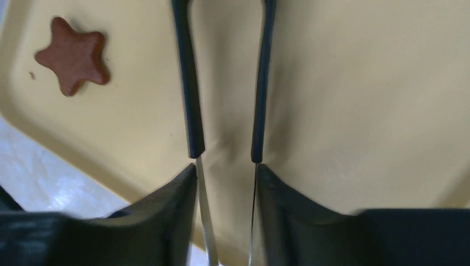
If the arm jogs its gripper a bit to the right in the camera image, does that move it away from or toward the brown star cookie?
away from

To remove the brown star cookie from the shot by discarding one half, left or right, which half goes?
left

